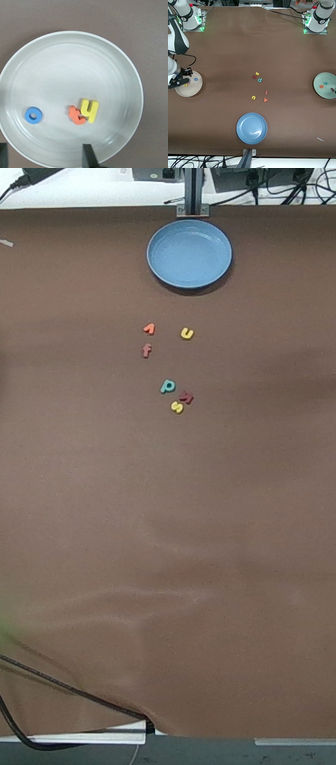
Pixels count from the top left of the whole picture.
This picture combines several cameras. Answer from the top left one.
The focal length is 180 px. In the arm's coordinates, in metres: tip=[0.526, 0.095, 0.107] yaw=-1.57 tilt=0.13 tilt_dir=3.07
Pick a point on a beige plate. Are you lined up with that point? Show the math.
Beige plate: at (66, 35)
Going straight down, the gripper lands at: (50, 108)
Offset right in the image ≈ 0.022 m
Offset up in the image ≈ 0.102 m
Image right, in the arm's axes = (cos(yaw), sin(yaw)) = (cos(-1.57), sin(-1.57)) = (0.001, -1.000)
Image up, in the arm's axes = (-sin(yaw), cos(yaw)) = (1.000, 0.001)
Move = offset right × image right + offset up × image up = 0.022 × (0.001, -1.000) + 0.102 × (1.000, 0.001) = (0.102, -0.022) m
Goal = tip + move = (0.526, 0.095) + (0.102, -0.022) = (0.628, 0.073) m
Distance to move = √(0.102² + (-0.022)²) = 0.104 m
Lined up (within 0.02 m)? 0.104 ≥ 0.02, so no
